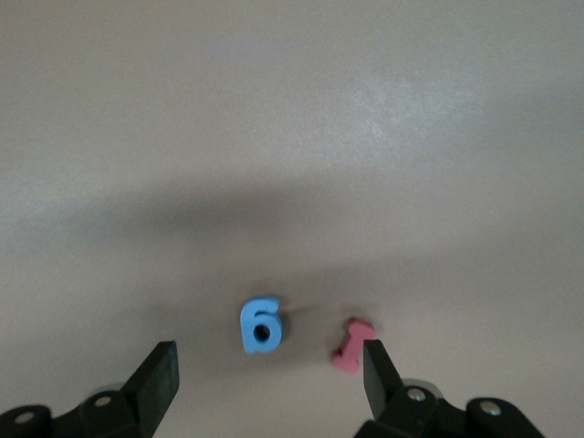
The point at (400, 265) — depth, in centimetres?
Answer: Approx. 21 cm
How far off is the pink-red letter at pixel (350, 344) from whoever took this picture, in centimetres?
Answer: Approx. 21 cm
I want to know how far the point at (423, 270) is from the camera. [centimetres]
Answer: Approx. 21 cm
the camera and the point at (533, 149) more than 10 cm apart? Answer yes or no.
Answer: Yes
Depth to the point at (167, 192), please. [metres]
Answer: Approx. 0.21 m
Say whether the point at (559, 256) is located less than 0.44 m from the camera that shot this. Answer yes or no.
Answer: Yes
